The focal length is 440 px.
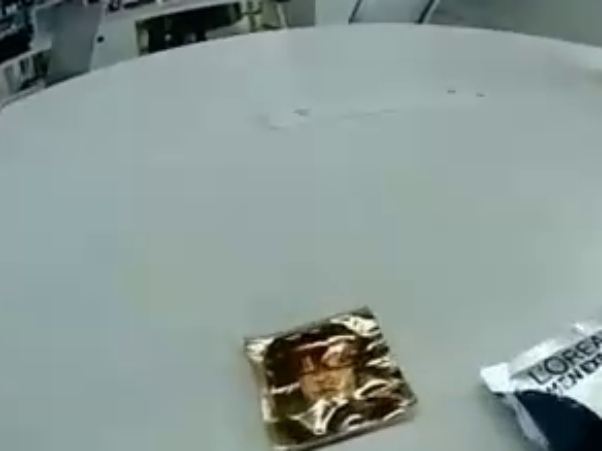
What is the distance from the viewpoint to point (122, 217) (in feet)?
1.033

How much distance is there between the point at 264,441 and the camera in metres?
0.162

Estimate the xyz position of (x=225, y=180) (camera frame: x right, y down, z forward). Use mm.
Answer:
(-60, -37, 342)

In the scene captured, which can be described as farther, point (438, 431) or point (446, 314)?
point (446, 314)

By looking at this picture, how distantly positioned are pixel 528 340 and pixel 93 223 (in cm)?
30.7

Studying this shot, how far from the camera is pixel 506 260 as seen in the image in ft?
0.802

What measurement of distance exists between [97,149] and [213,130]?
0.433ft

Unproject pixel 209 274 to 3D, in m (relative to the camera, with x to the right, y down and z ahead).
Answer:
(-0.054, 0.027, 0.250)

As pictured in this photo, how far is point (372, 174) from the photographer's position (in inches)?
13.20

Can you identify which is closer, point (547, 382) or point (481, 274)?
point (547, 382)

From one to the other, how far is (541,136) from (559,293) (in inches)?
10.15

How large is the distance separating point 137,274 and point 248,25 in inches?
126.91

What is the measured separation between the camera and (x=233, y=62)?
2.234 ft

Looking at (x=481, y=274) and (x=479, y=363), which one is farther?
(x=481, y=274)

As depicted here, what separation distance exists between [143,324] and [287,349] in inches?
3.29

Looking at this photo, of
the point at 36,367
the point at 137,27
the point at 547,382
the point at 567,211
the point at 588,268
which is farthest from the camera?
the point at 137,27

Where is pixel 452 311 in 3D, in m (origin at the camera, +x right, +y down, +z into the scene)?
(0.078, 0.044, 0.212)

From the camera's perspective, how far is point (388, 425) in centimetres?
16.2

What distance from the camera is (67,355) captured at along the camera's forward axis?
0.209m

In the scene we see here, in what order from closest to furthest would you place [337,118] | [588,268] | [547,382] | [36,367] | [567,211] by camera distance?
[547,382], [36,367], [588,268], [567,211], [337,118]

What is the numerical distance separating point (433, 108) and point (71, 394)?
436mm

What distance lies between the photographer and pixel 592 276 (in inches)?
8.99

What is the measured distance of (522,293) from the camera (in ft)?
0.724
